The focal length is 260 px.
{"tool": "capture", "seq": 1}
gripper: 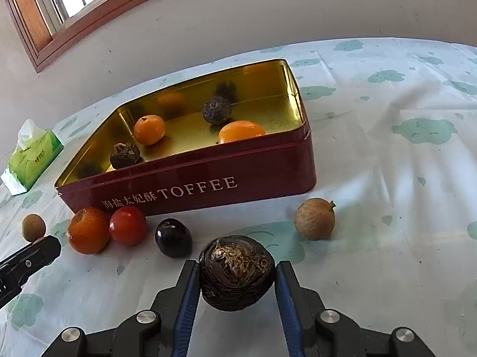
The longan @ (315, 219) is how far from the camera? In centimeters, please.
14.2

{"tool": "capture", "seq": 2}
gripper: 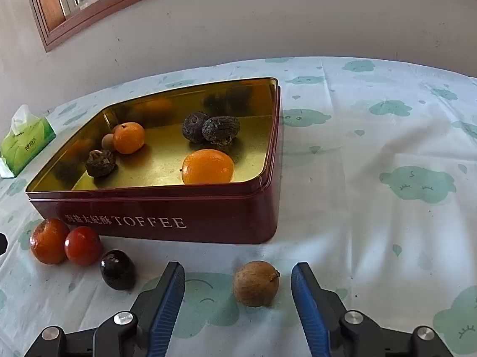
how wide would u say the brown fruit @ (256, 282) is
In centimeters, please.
2.4

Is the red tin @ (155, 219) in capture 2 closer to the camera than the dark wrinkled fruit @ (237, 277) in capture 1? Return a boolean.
false

